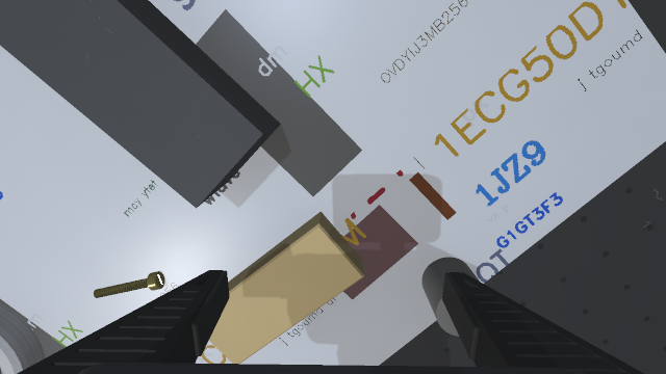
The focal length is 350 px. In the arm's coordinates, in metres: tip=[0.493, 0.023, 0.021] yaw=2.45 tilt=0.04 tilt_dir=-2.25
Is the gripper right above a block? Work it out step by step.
Block: pixel (285, 288)
Going straight down, the gripper lands at: (336, 196)
Error right in the picture ≈ -0.030 m
Error up in the picture ≈ -0.050 m
Picture right, in the arm's axes = (cos(yaw), sin(yaw)) = (cos(2.45), sin(2.45)) = (-0.770, 0.638)
Picture up, in the arm's axes = (-sin(yaw), cos(yaw)) = (-0.638, -0.770)
Move = error right × picture right + error up × picture up = -0.030 × (-0.770, 0.638) + (-0.050) × (-0.638, -0.770) = (0.055, 0.019) m
New position = tip + move = (0.493, 0.023) + (0.055, 0.019) = (0.548, 0.042) m
Length of the move = √(0.055² + 0.019²) = 0.058 m
Lined up (within 0.02 m)? 0.058 ≥ 0.02, so no
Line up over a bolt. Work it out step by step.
Bolt: pixel (131, 286)
Going straight down, the gripper lands at: (336, 196)
Error right in the picture ≈ -0.131 m
Error up in the picture ≈ -0.059 m
Picture right, in the arm's axes = (cos(yaw), sin(yaw)) = (cos(2.45), sin(2.45)) = (-0.770, 0.638)
Picture up, in the arm's axes = (-sin(yaw), cos(yaw)) = (-0.638, -0.770)
Move = error right × picture right + error up × picture up = -0.131 × (-0.770, 0.638) + (-0.059) × (-0.638, -0.770) = (0.139, -0.038) m
New position = tip + move = (0.493, 0.023) + (0.139, -0.038) = (0.632, -0.015) m
Length of the move = √(0.139² + (-0.038)²) = 0.144 m
Already lined up (within 0.02 m)? 0.144 ≥ 0.02, so no
